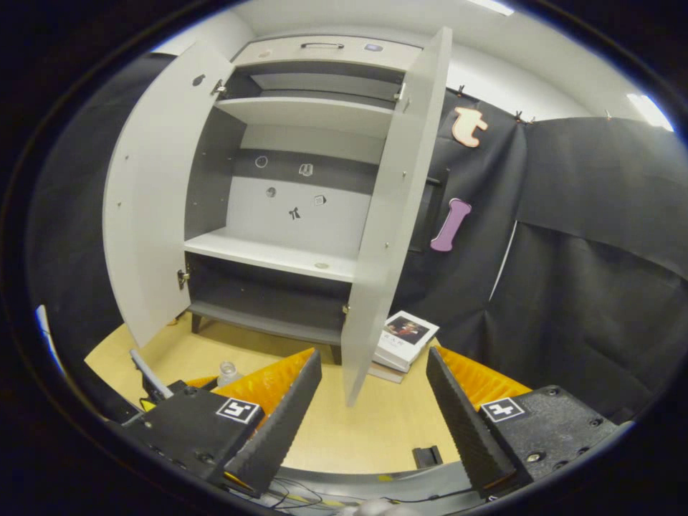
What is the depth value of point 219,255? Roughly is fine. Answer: Approx. 0.51 m.
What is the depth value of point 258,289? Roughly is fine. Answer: Approx. 0.77 m.
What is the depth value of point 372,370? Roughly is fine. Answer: Approx. 0.63 m.
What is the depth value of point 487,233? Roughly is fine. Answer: Approx. 0.98 m.
